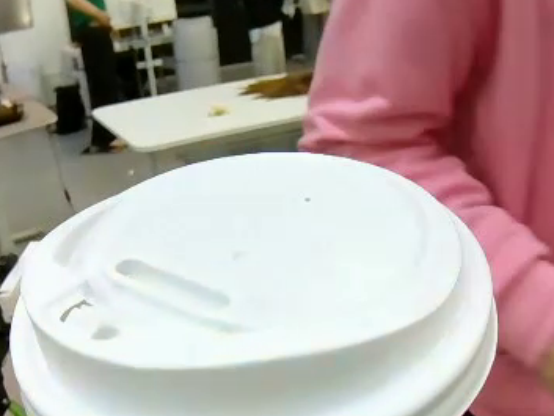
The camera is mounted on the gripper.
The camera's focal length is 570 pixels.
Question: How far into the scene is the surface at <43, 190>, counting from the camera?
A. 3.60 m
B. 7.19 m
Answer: A

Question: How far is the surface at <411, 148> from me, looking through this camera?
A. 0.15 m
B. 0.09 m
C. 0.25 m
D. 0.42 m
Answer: D

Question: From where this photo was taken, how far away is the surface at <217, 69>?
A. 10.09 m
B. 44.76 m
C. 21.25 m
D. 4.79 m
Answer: D

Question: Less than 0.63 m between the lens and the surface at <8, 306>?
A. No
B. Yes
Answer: B

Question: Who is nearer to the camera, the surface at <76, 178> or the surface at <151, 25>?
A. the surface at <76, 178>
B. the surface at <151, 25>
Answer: A

